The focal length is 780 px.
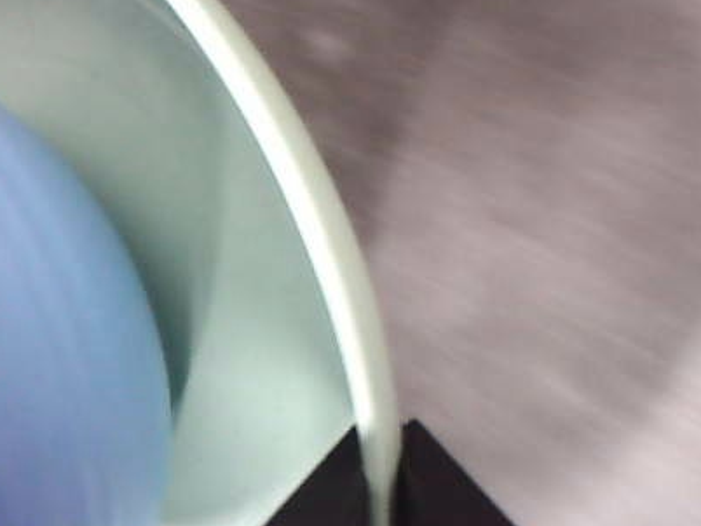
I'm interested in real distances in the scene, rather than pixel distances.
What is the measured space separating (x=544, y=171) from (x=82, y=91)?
95 millimetres

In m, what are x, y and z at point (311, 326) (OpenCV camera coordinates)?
(-0.007, 0.011, 0.133)

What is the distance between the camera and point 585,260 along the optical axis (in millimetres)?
165

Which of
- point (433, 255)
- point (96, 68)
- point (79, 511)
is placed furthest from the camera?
point (433, 255)

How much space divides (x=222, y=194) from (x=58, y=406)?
49 mm

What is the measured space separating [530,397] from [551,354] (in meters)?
0.012

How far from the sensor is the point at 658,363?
16.1cm

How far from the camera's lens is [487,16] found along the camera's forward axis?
6.65 inches

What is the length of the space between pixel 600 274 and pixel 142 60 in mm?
101

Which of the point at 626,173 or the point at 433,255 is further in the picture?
the point at 433,255

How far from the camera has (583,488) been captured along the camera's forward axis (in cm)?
17.3

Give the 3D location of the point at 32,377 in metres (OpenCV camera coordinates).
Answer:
(-0.041, 0.015, 0.103)

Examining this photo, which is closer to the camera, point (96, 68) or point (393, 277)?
point (96, 68)

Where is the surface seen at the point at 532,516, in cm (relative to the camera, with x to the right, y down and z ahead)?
(4.2, 5.8, 18.0)

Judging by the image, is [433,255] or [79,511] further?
[433,255]

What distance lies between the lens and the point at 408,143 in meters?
0.181

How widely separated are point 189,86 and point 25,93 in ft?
0.139

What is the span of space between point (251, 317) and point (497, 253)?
0.202 ft

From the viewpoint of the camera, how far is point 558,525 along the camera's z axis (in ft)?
0.582

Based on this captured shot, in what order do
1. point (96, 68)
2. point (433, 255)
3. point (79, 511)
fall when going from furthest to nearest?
point (433, 255) > point (96, 68) > point (79, 511)

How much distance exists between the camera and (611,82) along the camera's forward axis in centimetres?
15.8

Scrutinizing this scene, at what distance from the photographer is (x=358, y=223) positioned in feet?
0.626

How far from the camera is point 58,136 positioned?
15.9 centimetres
